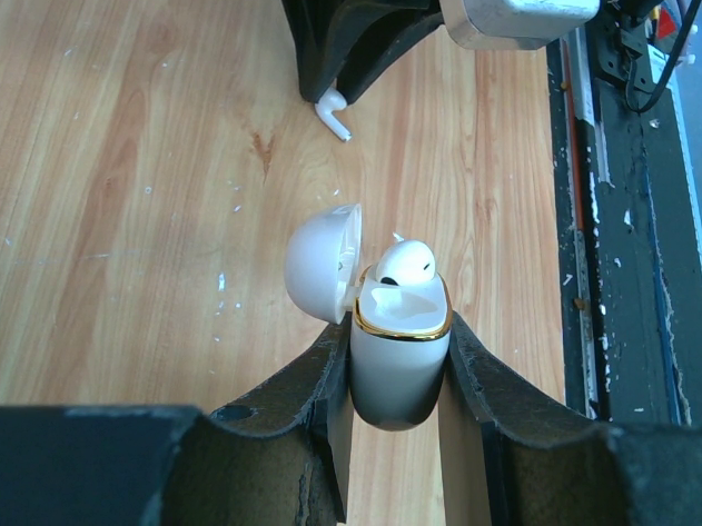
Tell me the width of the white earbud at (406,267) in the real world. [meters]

0.015 m.

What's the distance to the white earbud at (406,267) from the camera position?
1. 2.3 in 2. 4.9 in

2

